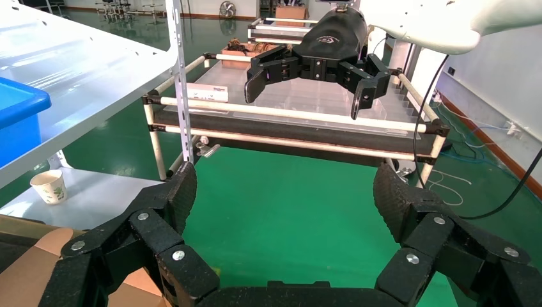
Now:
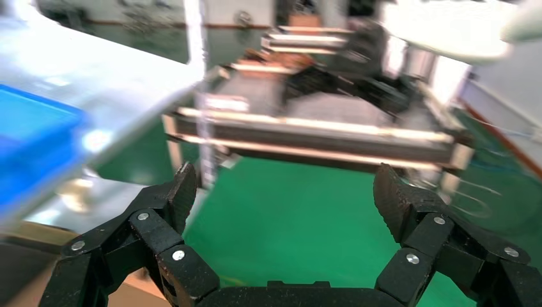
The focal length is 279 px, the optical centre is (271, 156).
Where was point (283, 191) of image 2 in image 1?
[263, 180]
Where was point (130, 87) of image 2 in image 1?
[103, 72]
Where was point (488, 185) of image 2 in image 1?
[464, 176]
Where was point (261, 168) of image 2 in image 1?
[242, 158]
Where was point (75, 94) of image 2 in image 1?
[41, 77]
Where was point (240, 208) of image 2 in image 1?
[219, 198]
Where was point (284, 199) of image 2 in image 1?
[263, 188]
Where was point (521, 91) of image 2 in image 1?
[497, 86]
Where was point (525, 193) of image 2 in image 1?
[497, 184]
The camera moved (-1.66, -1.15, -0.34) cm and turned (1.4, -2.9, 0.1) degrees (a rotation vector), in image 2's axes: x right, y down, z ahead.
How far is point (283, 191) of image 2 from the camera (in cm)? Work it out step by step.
Same point in image 1: (263, 180)
Lens distortion: small
Without the rotation = (263, 180) rotated by (-1.4, 2.9, -0.1) degrees = (277, 187)
Parallax in x = 277 − 283 = -6 px, too small to triangulate
Estimated depth ≈ 78.6 cm
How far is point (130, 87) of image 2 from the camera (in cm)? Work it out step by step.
Same point in image 1: (103, 72)
Lens distortion: small
Without the rotation = (103, 72) rotated by (-1.4, 2.9, -0.1) degrees = (123, 82)
Parallax in x = 123 − 130 = -7 px, too small to triangulate
Estimated depth ≈ 61.8 cm
